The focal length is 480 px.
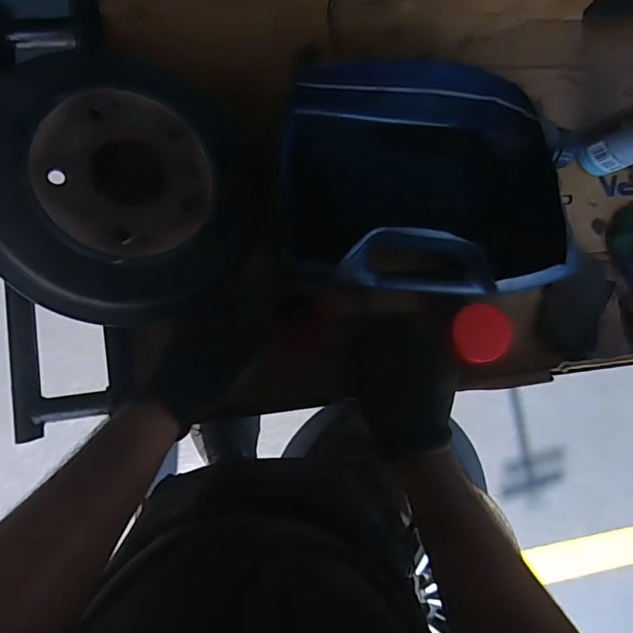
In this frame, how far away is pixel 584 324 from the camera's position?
57.2 centimetres

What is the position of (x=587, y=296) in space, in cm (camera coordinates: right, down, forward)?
(32.7, -2.5, 57.5)

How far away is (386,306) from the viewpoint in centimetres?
51.7

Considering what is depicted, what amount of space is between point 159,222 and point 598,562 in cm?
181.3

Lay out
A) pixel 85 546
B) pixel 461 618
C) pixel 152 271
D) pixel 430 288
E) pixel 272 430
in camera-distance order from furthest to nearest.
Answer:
pixel 272 430, pixel 430 288, pixel 152 271, pixel 461 618, pixel 85 546

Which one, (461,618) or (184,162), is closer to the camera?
(461,618)

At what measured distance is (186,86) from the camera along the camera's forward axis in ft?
1.66

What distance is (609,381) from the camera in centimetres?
150.0

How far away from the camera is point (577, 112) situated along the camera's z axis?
61.3cm

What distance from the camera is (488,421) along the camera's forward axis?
1415 mm

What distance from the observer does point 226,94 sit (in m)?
0.53

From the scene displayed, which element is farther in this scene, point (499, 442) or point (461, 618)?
point (499, 442)

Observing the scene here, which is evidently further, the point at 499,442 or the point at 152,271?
the point at 499,442

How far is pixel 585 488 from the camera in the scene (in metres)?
1.49

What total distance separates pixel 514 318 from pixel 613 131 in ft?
0.81

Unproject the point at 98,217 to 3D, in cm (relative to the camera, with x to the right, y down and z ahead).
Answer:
(-19.0, -8.6, 41.6)

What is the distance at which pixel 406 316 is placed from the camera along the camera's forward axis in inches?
20.30

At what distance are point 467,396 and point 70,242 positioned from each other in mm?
1238

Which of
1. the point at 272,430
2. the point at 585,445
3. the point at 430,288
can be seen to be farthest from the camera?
the point at 585,445

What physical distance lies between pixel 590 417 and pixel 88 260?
1.55 meters

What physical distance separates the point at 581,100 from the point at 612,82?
84 mm

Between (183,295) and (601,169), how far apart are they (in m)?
0.52

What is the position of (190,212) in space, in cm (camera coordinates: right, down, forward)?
(-12.1, -10.0, 45.7)
